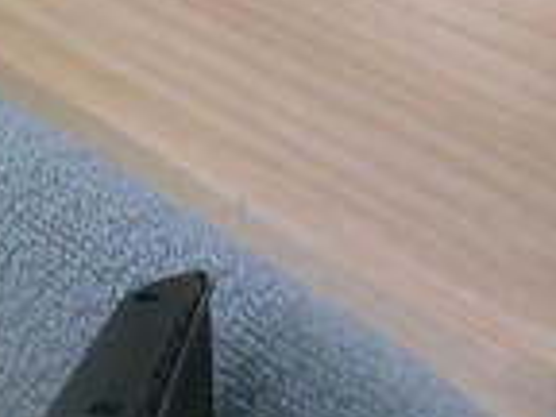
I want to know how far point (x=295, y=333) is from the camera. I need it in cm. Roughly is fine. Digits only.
11
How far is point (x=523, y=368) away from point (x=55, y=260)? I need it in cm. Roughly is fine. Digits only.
7
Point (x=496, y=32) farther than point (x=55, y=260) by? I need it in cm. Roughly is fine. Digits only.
3
